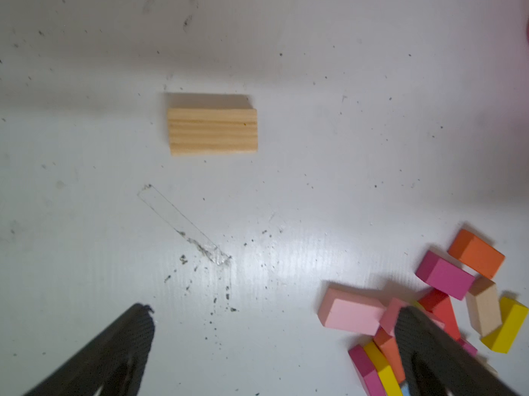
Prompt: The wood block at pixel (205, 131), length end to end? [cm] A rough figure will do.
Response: 6

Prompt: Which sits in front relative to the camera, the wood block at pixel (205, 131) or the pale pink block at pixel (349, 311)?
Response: wood block

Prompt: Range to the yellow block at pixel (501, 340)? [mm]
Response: 301

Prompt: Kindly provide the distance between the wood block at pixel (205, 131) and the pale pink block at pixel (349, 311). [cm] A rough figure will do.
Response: 20

